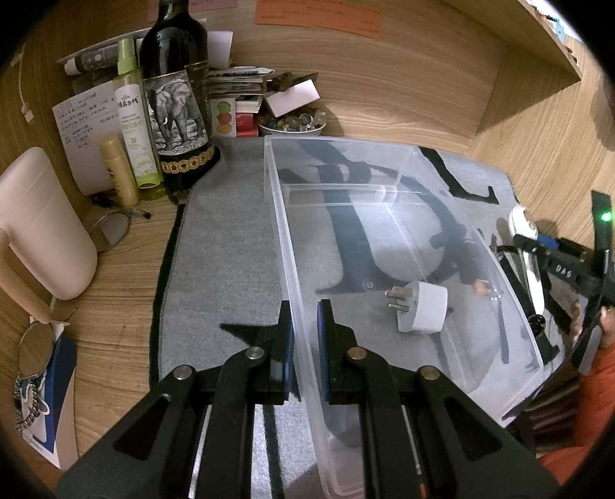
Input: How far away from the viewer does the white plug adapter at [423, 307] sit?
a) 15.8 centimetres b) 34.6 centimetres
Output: a
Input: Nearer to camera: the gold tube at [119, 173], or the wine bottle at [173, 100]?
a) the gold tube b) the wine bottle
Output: b
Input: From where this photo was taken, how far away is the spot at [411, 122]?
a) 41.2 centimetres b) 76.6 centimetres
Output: a
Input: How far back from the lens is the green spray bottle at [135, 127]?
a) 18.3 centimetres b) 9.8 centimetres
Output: a
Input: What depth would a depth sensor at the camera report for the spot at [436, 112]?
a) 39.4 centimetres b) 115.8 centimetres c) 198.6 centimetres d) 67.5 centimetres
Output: a
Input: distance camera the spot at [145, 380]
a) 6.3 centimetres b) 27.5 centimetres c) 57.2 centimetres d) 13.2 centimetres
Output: d
